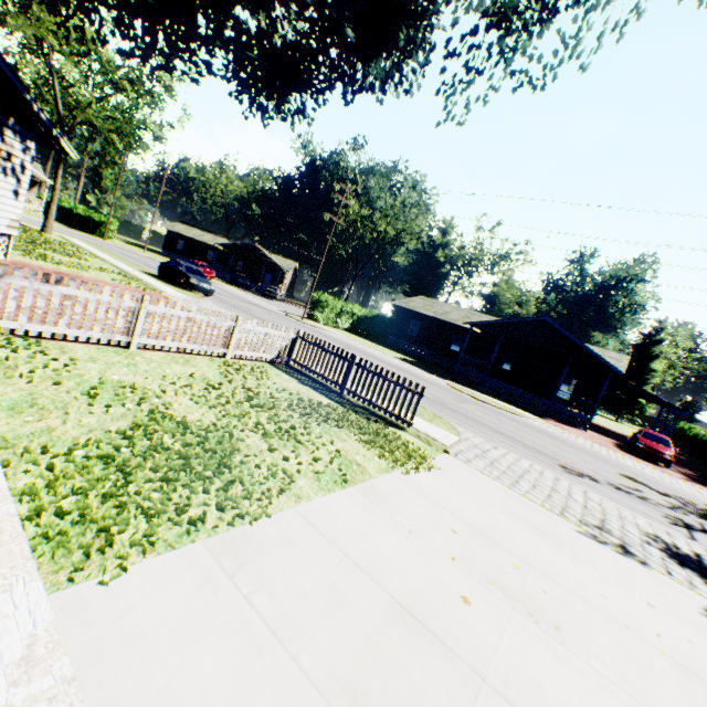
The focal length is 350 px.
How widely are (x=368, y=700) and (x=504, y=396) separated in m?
27.4

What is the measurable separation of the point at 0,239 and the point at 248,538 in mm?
15446

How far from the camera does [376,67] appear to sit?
333 inches

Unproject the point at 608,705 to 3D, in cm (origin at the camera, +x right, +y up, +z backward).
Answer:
(231, -319, -321)

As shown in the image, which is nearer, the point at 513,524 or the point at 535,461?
the point at 513,524

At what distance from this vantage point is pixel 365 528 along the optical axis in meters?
4.54

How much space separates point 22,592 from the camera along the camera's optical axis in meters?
2.27

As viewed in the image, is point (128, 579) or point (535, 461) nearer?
point (128, 579)

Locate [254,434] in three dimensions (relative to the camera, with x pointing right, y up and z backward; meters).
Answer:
(-1.69, -1.39, -6.05)

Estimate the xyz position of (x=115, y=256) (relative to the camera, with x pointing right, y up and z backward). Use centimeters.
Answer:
(-1842, 748, -2736)

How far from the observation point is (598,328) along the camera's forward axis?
7206 centimetres

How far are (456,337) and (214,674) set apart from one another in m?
45.4

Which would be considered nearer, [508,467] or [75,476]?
[75,476]

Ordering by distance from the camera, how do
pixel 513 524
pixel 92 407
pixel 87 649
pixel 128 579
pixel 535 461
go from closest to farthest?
pixel 87 649
pixel 128 579
pixel 92 407
pixel 513 524
pixel 535 461

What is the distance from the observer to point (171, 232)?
57750 mm

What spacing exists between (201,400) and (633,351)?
206 ft

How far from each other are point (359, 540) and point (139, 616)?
93.6 inches

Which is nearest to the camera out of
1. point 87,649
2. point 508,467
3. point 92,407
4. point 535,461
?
point 87,649

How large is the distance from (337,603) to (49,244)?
26.9 metres

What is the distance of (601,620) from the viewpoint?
4.39 meters

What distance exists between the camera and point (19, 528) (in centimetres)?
269

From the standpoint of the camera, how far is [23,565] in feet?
8.00

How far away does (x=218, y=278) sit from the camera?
4991cm
